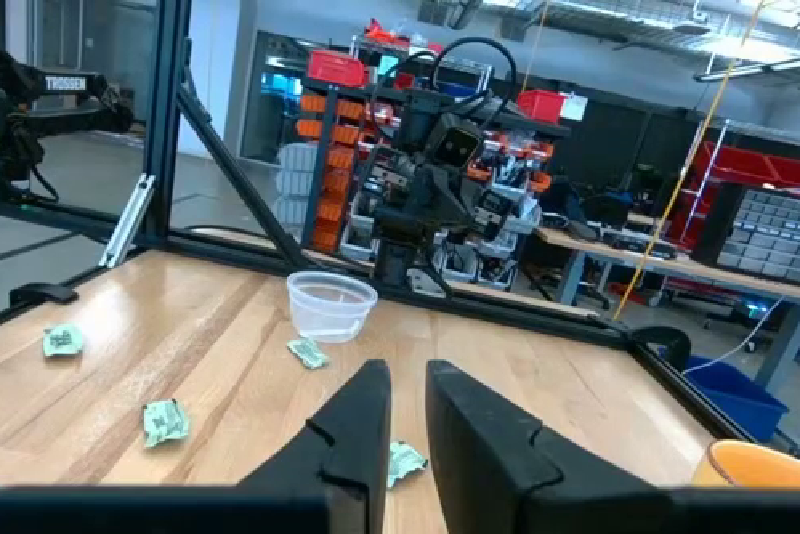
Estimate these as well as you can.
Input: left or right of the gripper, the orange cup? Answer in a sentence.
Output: The lateral correction needed for the orange cup is to the right.
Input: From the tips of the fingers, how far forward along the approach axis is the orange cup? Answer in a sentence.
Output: Along the tool axis, the orange cup sits beyond the tool tip by 15.4 centimeters.
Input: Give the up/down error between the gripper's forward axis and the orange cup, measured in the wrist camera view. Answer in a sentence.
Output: The up/down move of the end effector in its own frame that lines it up with the orange cup is 14.8 centimeters down.
